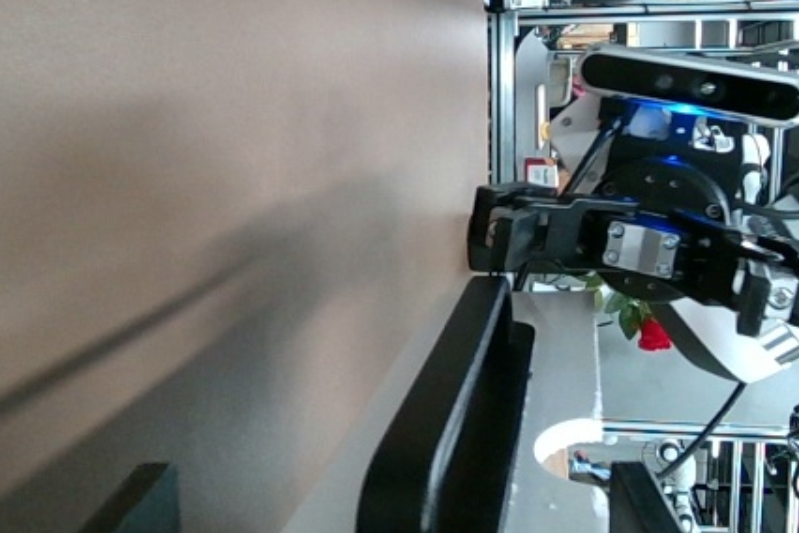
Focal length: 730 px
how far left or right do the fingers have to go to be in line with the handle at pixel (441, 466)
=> My estimate is 0.4 inches right.
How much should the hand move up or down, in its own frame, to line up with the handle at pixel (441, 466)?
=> Offset is 0.5 inches up.
